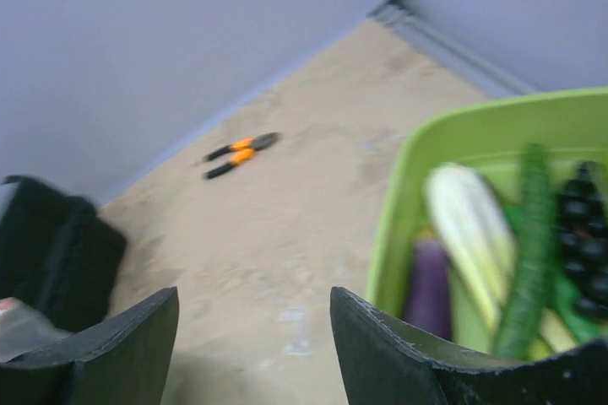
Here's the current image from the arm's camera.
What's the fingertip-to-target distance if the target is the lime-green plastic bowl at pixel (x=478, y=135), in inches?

13.7

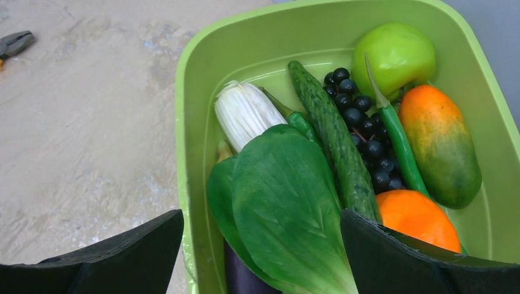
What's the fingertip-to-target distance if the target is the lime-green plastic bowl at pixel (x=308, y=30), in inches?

8.4

